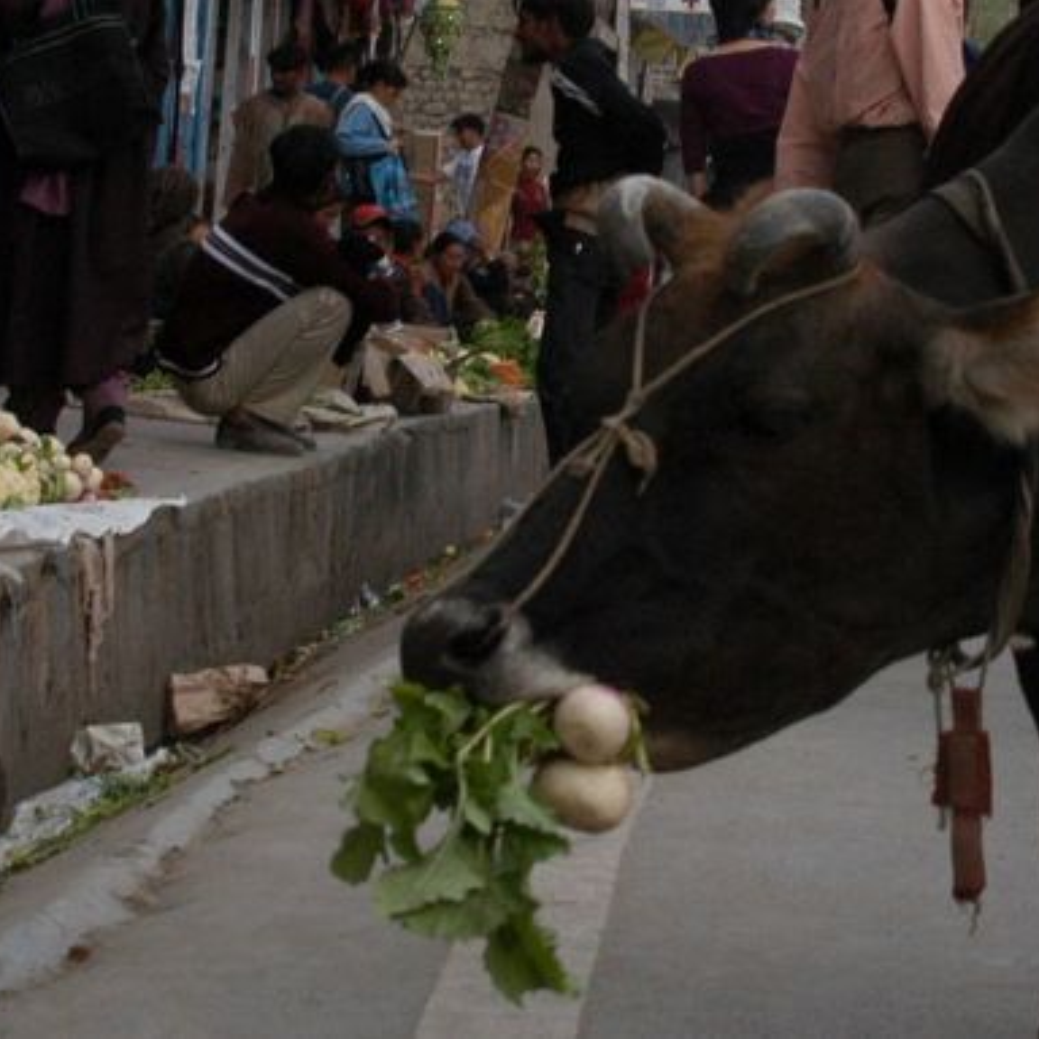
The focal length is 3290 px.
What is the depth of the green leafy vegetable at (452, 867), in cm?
360.9
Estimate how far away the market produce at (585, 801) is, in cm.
363.3
